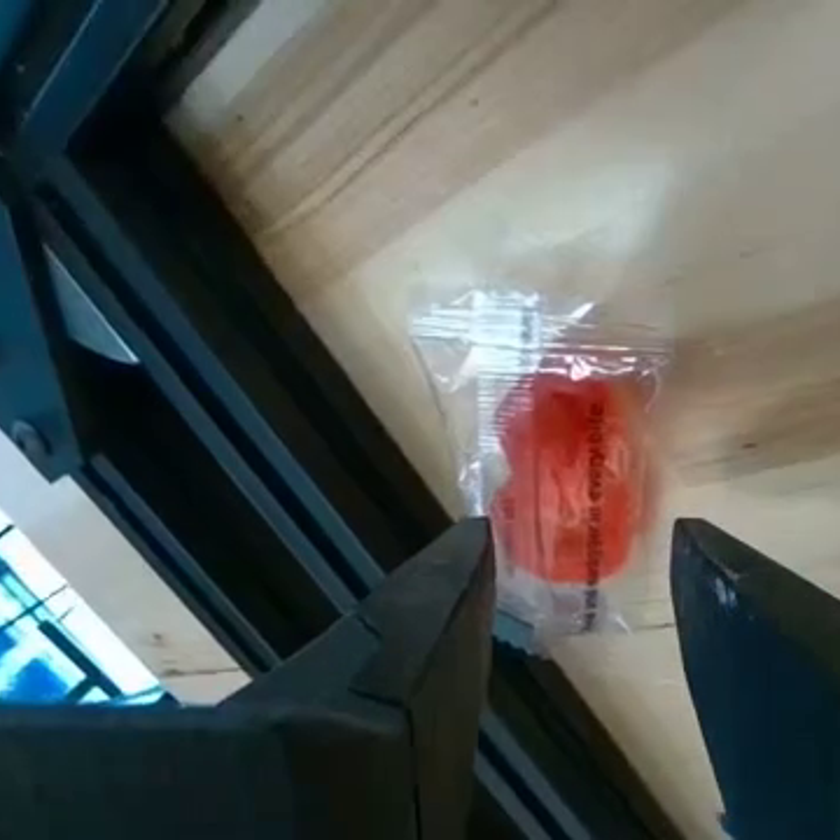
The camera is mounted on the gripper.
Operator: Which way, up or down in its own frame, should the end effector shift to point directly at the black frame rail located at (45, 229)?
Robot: up
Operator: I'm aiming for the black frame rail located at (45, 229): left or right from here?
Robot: left
